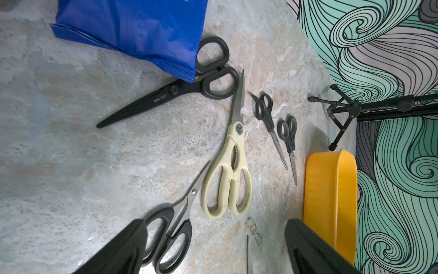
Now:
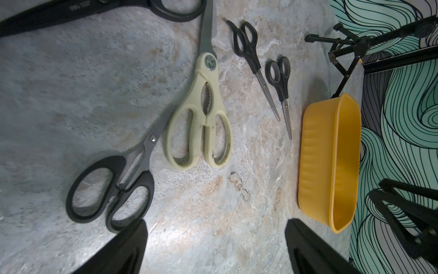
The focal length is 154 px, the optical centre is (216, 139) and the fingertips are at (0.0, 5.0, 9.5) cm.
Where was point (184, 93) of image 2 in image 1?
[218, 153]
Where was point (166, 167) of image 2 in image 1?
[200, 215]
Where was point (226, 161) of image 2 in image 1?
[245, 209]
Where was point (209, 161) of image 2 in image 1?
[232, 209]
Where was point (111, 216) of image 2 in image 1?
[160, 260]
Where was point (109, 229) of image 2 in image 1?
[156, 272]
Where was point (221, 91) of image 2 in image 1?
[245, 150]
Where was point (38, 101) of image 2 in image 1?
[124, 167]
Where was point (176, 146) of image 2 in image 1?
[208, 196]
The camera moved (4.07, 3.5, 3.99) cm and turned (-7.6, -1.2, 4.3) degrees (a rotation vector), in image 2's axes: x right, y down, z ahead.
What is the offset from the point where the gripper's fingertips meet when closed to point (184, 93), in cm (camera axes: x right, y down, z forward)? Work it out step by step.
Same point in image 1: (218, 153)
Lens distortion: small, but non-square pixels can throw off triangulation
Depth by eye ~ 16.5 cm
Right of the camera ~ -3.4 cm
Down from the camera ~ -4.6 cm
From the fingertips = (right, down, depth) - fingertips = (-3.4, -4.6, 16.5) - (0.0, 5.0, 9.5) = (-3.4, -9.6, 7.0) cm
Between the fingers? no
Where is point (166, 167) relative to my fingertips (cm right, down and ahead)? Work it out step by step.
Same point in image 1: (200, 215)
Lens distortion: small
Corrected for the turn = (200, 215) rotated by (7.6, 1.2, -4.3) degrees = (209, 192)
Shift in x = 209 - 166 = 43 px
Pixels from centre = 209 - 216 = -7 px
Depth = (focal length * move right - pixels from centre * move ahead) / shift = (154 * 4.07 - (-7) * 3.99) / 43 = (626.78 - (-27.93)) / 43 = 654.71 / 43 = 15.2 cm
Right of the camera ~ -4.9 cm
Down from the camera ~ 2.6 cm
From the fingertips = (right, down, depth) - fingertips = (-4.9, 2.6, 15.2) - (0.0, 5.0, 9.5) = (-4.9, -2.4, 5.7) cm
Between the fingers? no
